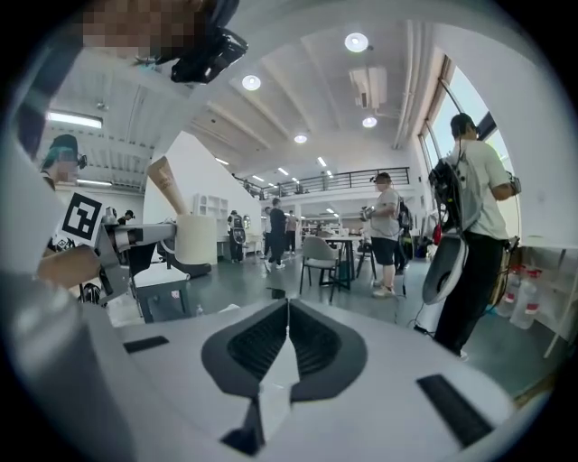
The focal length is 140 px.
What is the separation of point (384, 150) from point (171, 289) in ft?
27.320

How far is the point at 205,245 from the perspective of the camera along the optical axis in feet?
0.810

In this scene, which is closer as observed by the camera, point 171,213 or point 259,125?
point 171,213

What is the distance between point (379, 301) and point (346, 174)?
630.3 cm

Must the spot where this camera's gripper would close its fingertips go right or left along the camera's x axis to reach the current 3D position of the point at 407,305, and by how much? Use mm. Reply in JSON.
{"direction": "right", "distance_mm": 1450}

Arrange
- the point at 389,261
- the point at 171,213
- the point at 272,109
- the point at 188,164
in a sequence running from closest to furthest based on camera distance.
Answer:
the point at 389,261, the point at 171,213, the point at 188,164, the point at 272,109

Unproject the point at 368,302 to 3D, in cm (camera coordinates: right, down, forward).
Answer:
(99.0, 92.0, 146.5)

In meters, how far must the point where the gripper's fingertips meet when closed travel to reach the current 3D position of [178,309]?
1.591

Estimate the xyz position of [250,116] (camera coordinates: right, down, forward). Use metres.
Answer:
(-1.901, -5.480, 5.239)

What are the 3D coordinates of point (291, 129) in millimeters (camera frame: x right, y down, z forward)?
(60, -5594, 6455)

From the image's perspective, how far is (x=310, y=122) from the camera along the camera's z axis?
18.663ft

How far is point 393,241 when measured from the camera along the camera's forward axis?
5.290 ft

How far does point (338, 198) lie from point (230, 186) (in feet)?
15.360

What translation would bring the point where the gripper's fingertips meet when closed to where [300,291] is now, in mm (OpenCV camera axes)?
(154, 825, 1756)

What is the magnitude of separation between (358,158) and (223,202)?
6.460 m

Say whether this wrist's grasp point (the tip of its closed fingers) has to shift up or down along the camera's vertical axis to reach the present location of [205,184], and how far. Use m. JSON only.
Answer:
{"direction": "up", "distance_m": 1.386}

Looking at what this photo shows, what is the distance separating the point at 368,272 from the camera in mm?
2725

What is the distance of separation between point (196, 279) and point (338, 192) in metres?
6.249

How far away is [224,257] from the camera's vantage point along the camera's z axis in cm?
411.7

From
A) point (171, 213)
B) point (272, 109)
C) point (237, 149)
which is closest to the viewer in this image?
point (171, 213)

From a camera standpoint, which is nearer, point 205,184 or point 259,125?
point 205,184

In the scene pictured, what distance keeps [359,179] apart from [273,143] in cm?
551.2

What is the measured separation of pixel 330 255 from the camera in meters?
1.565

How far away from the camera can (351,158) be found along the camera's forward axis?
6.040m

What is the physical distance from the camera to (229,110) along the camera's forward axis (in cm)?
458.8

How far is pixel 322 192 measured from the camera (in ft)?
21.085

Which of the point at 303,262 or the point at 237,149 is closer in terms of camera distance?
the point at 303,262
